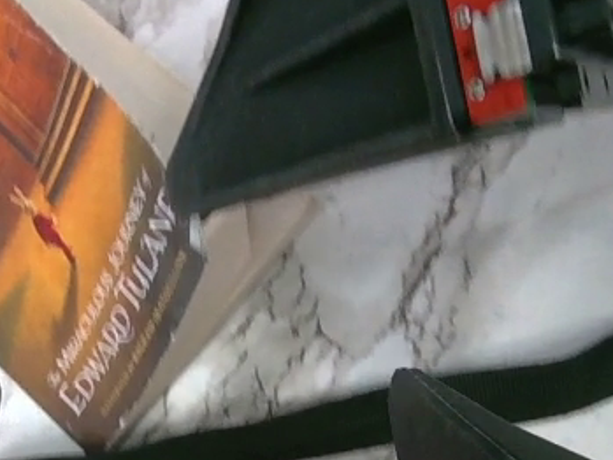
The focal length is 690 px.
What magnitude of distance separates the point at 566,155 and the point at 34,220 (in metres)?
0.187

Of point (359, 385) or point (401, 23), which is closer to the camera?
point (401, 23)

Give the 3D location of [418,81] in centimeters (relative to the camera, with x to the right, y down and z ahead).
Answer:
(2.0, -2.6, 12.8)

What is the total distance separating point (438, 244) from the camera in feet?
0.822

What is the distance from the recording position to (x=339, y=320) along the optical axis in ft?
0.827

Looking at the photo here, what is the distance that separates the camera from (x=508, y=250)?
0.813ft

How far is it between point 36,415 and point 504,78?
0.232 m

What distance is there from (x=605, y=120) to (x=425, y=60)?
0.542 feet

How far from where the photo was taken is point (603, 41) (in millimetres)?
108

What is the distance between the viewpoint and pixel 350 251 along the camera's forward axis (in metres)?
0.254

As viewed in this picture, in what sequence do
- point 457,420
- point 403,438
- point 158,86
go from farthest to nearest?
point 158,86 > point 403,438 > point 457,420

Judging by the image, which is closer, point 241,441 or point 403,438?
point 403,438

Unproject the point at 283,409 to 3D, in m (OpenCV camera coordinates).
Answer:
(-0.008, 0.067, 0.252)

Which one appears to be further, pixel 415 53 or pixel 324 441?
pixel 324 441

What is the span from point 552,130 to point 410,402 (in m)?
0.145

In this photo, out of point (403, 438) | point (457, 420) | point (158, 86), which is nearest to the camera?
point (457, 420)

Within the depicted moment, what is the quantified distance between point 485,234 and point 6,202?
0.173 meters

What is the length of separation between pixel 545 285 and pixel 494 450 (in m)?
0.158

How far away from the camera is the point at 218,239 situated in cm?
22.9

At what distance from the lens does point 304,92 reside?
0.470ft

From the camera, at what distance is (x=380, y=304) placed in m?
0.251

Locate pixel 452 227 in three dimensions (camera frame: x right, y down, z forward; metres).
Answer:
(0.051, 0.000, 0.251)

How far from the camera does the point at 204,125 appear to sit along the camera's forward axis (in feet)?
0.522
